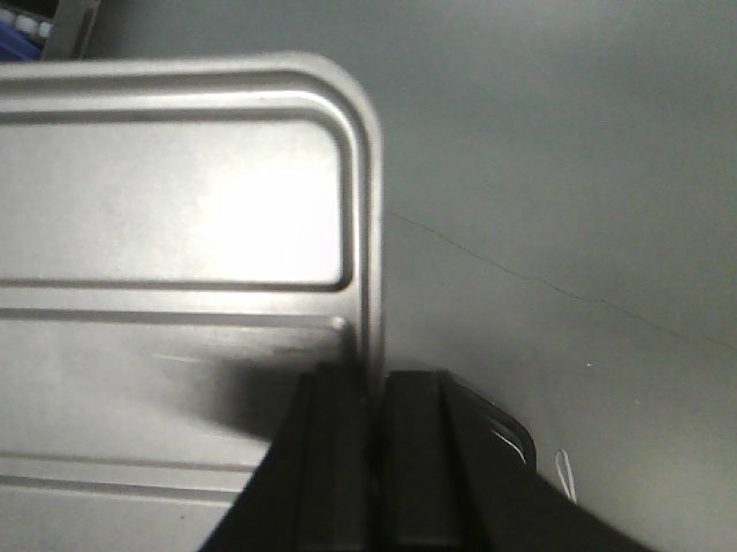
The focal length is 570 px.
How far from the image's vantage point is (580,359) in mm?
986

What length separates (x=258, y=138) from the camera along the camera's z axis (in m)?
0.111

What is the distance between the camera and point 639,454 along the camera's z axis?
37.90 inches

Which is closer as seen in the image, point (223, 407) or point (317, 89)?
point (317, 89)

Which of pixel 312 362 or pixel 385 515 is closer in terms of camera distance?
pixel 385 515

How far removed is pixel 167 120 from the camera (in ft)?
0.368

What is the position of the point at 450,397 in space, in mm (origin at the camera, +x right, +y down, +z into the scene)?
(14, 25, 100)

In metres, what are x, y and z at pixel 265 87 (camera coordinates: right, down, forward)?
(-0.019, -0.031, 0.105)

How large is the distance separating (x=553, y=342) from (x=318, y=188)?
95.7 cm

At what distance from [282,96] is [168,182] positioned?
0.030 metres

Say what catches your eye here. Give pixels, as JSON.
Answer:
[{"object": "floor", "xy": [576, 173]}]

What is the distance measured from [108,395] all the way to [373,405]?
6.6cm

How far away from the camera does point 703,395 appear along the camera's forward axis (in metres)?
0.966

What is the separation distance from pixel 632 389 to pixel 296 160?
101.0 centimetres

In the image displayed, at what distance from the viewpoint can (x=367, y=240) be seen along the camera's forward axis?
112 millimetres

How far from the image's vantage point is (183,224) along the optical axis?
4.61 inches

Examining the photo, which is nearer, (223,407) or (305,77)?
(305,77)

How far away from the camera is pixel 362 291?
4.53 inches
